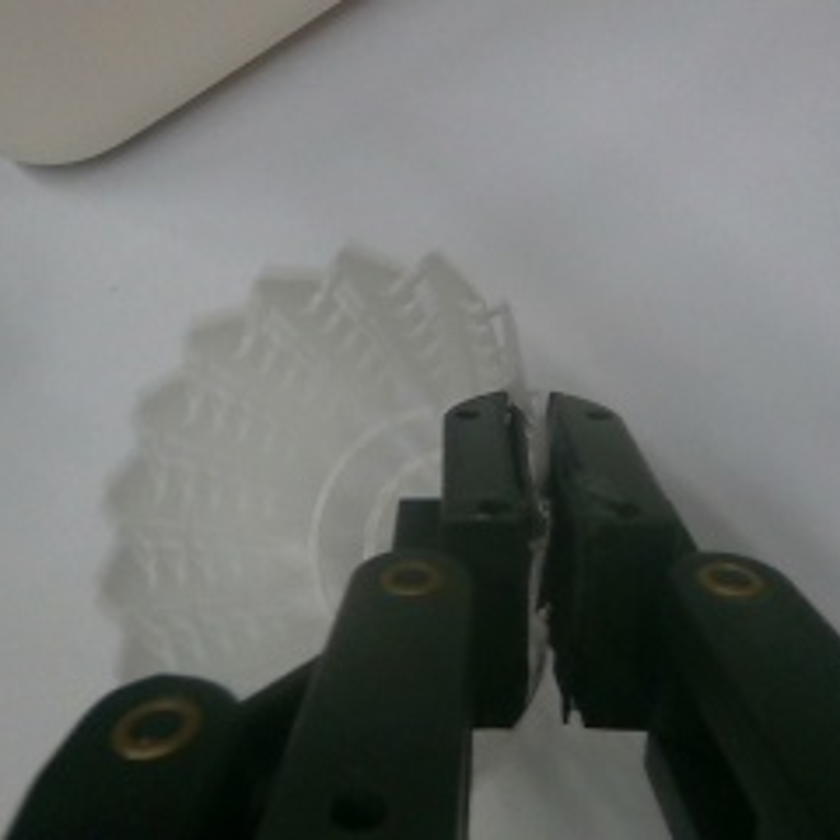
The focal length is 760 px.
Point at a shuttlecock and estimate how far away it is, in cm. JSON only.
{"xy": [271, 470], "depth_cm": 17.3}
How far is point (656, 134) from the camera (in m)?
0.20
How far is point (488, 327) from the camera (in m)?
0.17
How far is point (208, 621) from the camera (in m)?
0.16
